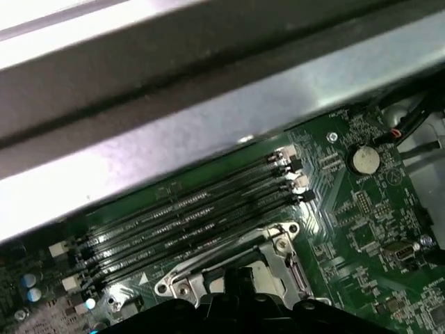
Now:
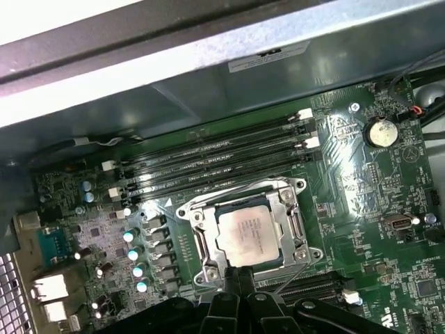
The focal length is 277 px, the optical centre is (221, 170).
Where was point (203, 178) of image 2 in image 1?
[182, 241]
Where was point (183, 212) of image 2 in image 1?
[163, 287]
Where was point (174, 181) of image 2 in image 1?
[147, 252]
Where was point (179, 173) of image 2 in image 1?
[153, 241]
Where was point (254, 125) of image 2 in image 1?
[233, 170]
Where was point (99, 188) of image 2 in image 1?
[47, 278]
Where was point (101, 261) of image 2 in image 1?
out of view
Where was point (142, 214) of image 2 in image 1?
[110, 301]
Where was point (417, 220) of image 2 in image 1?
[418, 246]
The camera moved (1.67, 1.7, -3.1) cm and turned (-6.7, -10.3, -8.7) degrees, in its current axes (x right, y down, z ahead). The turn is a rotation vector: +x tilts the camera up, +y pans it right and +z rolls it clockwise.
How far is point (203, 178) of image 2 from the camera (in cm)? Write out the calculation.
In image 1: (182, 241)
Lens distortion: small
With the camera's turn undone = (182, 241) rotated by (6.7, 10.3, 8.7) degrees = (225, 204)
Shift in y = 204 - 178 = 26 px
Pixels from centre = 204 - 170 = 34 px
Depth = (focal length · move down - pixels from centre · move ahead) / shift = (277 · 1.7 - 34 · (-3.1)) / 26 = (470.9 - (-105.4)) / 26 = 576.3 / 26 = 22.2 cm
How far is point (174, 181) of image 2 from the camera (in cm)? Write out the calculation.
In image 1: (147, 252)
Lens distortion: small
With the camera's turn undone = (147, 252) rotated by (6.7, 10.3, 8.7) degrees = (191, 208)
Shift in y = 208 - 181 = 27 px
Pixels from centre = 208 - 170 = 38 px
Depth = (focal length · move down - pixels from centre · move ahead) / shift = (277 · 1.7 - 38 · (-3.1)) / 27 = (470.9 - (-117.8)) / 27 = 588.7 / 27 = 21.8 cm
